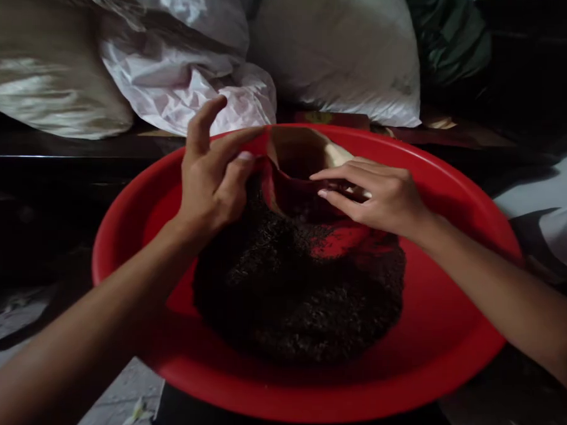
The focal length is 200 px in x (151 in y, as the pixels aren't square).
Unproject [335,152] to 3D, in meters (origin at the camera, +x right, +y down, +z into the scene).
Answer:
(0.070, -0.107, 0.261)

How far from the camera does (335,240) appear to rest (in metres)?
0.50

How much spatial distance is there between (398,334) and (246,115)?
682mm

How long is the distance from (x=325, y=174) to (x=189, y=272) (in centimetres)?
35.8

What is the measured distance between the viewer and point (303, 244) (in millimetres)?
488

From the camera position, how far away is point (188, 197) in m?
0.20

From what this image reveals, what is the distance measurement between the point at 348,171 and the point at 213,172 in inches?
4.93

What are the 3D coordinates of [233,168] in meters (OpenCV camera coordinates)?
(-0.045, -0.054, 0.188)

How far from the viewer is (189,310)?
30.1 centimetres

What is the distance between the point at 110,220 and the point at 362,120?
0.77 m

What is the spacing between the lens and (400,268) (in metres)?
0.43

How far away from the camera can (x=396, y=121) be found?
2.285 feet

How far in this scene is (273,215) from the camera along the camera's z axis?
1.686 ft

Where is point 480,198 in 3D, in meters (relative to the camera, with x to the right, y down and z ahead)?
(0.366, -0.036, 0.325)

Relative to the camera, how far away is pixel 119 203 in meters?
0.33

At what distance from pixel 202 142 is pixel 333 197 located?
0.497 ft

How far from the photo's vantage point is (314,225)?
1.726ft
